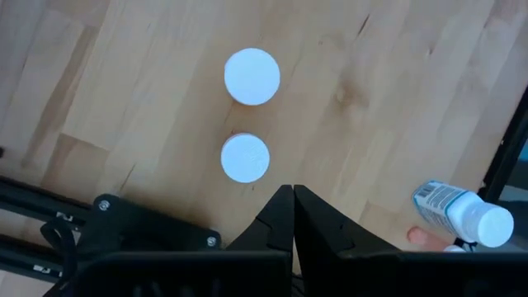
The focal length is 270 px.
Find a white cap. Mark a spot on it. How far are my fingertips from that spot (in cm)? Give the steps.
Where the fingertips would meet: pixel (290, 197), depth ≈ 11.0 cm
White cap: pixel (252, 73), depth ≈ 21.3 cm
Forward = object depth - fingertip depth = 21.3 - 11.0 = 10.3 cm
Right of the fingertips ≈ -2.1 cm
Down from the fingertips ≈ -8.1 cm
Straight-line distance = sqrt(forward^2 + right^2 + down^2) = sqrt(10.3^2 + (-2.1)^2 + (-8.1)^2) = 13.3 cm
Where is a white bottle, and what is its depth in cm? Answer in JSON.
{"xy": [477, 221], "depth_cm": 25.1}
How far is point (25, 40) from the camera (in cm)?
24.0
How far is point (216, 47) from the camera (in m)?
0.27
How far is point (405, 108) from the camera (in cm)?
31.2
